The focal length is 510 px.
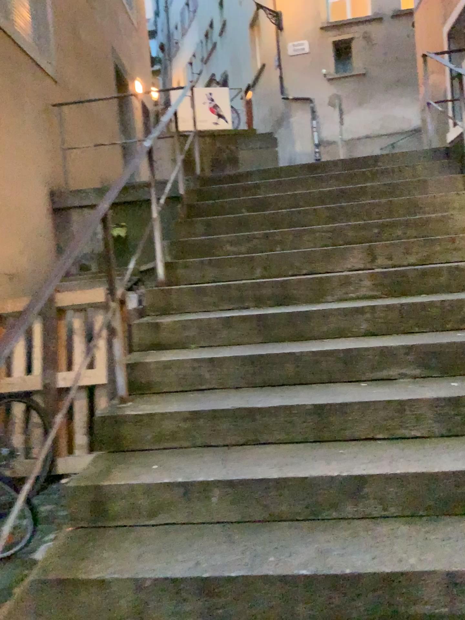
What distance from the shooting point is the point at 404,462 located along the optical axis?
1824 millimetres

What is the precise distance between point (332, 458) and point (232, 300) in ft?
4.24

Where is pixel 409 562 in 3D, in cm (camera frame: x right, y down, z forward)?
(53, 76, 152)

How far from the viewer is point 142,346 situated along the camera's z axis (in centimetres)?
274

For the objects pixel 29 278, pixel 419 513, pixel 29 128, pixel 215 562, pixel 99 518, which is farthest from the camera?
pixel 29 128

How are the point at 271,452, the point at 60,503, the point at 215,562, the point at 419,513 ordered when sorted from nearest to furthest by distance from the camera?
the point at 215,562 → the point at 419,513 → the point at 271,452 → the point at 60,503

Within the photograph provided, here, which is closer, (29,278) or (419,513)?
(419,513)

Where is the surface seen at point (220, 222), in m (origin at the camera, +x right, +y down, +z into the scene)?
(-0.08, -0.61, 3.93)

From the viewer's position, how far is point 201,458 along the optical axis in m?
2.02

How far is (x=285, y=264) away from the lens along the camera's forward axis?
3.29m

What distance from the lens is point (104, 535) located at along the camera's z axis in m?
1.80

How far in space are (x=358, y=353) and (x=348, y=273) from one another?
30.9 inches

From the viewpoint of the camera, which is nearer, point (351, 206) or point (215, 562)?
point (215, 562)

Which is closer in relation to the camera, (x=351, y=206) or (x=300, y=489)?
(x=300, y=489)

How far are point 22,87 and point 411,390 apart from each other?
169 inches

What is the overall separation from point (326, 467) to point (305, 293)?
1303 mm

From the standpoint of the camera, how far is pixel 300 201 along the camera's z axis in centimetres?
413

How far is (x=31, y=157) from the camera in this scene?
4.81m

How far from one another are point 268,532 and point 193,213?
292 cm

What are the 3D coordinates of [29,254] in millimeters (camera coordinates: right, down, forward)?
(-1775, -429, 4504)

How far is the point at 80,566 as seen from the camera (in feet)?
5.34

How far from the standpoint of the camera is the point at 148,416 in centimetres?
219

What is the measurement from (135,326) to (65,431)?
109 cm
